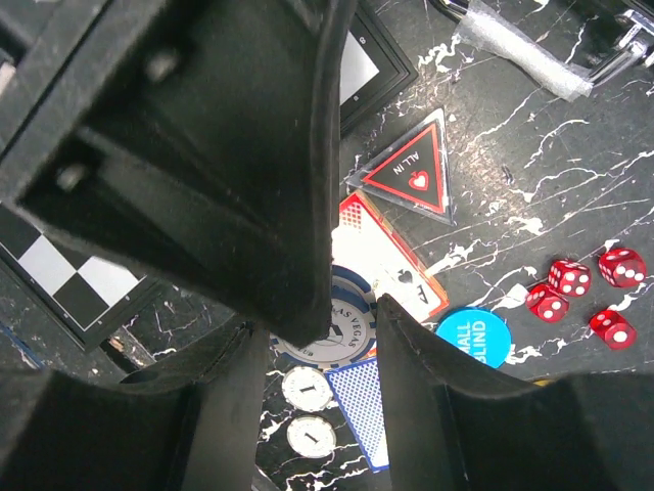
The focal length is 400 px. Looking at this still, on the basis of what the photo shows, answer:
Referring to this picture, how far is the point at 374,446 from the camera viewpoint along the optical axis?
289mm

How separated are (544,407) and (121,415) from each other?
0.065 meters

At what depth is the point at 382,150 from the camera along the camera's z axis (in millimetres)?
248

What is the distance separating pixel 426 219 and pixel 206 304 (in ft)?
0.564

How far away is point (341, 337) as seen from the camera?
0.478 ft

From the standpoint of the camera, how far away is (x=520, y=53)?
21.1 cm

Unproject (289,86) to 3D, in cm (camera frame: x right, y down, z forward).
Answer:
(-0.7, -3.1, 7.5)

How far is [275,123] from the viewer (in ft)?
0.258

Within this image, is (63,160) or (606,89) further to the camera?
(606,89)

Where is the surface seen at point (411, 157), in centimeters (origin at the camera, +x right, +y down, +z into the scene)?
(5.0, -5.5, 23.8)

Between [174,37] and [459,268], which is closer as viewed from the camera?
[174,37]

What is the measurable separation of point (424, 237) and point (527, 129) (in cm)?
8.7

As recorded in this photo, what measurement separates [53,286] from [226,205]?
0.288m

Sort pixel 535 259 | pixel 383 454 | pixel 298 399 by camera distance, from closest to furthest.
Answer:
pixel 535 259
pixel 383 454
pixel 298 399

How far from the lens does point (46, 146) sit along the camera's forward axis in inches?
2.58

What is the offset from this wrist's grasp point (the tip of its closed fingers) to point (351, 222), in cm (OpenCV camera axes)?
(1.6, -3.6, 9.5)

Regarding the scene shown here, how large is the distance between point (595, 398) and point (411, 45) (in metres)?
0.225

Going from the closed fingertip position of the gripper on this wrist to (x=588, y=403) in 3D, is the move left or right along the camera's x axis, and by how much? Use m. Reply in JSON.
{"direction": "right", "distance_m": 0.035}

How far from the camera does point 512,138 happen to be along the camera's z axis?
234 millimetres

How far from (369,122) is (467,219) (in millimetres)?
86

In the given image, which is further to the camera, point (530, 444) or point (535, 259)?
point (535, 259)

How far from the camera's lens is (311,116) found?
0.079 meters

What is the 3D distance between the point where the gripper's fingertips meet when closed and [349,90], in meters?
0.131

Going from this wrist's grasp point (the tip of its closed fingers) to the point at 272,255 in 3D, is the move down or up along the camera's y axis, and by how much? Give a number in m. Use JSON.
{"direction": "up", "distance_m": 0.018}

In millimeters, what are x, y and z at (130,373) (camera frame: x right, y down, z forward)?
(-37, 23, 75)

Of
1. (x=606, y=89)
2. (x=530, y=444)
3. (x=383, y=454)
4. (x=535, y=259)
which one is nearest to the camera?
(x=530, y=444)

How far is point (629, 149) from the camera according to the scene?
22.5 cm
